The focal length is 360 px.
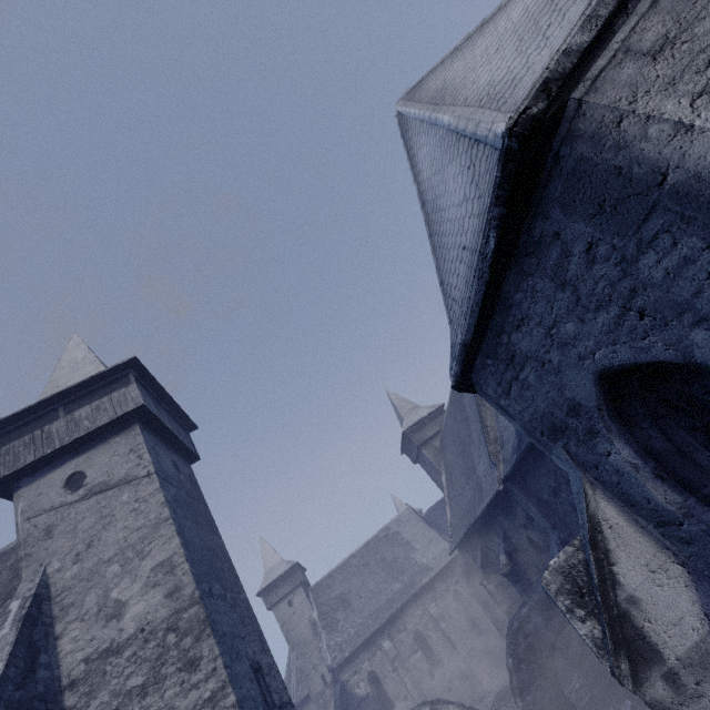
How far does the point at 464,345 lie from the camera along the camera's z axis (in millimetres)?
3799

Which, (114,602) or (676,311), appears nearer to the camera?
(676,311)

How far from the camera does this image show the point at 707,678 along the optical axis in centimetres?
270

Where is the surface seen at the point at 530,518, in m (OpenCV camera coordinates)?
(6.57, 6.11, 13.26)

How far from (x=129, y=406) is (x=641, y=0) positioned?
11200mm

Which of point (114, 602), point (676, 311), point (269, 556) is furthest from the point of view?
point (269, 556)

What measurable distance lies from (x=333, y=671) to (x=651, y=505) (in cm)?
3300

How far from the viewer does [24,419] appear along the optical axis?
9414mm

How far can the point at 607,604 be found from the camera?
10.0 feet

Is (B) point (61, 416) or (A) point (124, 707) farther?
(B) point (61, 416)

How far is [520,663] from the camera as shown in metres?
11.3

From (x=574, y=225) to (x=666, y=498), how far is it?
2283 millimetres

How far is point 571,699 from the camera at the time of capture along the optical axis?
1492 centimetres

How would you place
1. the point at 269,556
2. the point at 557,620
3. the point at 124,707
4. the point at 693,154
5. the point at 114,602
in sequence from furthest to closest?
the point at 269,556
the point at 557,620
the point at 114,602
the point at 124,707
the point at 693,154

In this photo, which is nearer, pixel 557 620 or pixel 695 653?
pixel 695 653

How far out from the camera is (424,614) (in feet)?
92.9

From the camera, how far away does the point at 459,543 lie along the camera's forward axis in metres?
20.5

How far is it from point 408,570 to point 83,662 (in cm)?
2936

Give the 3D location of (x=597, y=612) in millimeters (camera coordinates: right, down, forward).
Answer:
(2126, 2262, 3113)

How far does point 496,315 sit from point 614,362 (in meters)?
1.03

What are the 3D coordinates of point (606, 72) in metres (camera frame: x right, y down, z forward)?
(1.44, -1.62, 2.04)

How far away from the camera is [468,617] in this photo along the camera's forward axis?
28219 mm

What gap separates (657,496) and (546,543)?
12.8 meters
